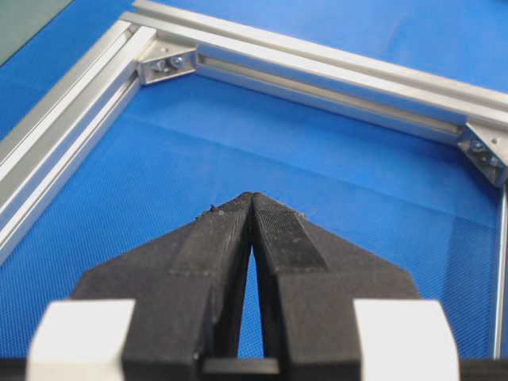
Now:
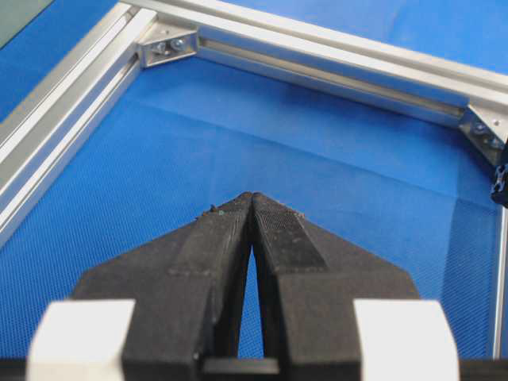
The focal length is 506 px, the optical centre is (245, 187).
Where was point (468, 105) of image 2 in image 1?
[467, 124]
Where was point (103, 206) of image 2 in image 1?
[102, 225]
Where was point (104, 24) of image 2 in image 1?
[104, 42]
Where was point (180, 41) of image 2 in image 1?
[180, 59]
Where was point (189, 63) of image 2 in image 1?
[188, 81]
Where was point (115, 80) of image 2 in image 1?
[115, 97]
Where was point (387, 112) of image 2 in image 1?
[386, 130]
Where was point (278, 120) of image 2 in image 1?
[277, 138]
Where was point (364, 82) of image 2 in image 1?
[363, 100]
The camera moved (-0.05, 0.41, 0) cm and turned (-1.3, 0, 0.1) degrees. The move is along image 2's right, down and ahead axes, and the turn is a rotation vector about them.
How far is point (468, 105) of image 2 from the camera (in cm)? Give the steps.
Same point in image 1: (467, 124)
Lens distortion: small
Without the rotation = (467, 124) rotated by (1.3, 0, -0.1) degrees = (468, 112)
Disparity in y = 112 - 105 = 7 px, too small to triangulate
Depth ≈ 30.4 cm
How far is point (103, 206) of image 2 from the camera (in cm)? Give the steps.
Same point in image 1: (102, 225)
Lens distortion: small
Without the rotation = (102, 225) rotated by (1.3, 0, -0.1) degrees = (102, 214)
Disparity in y = 214 - 206 = 8 px, too small to triangulate
Depth ≈ 27.2 cm
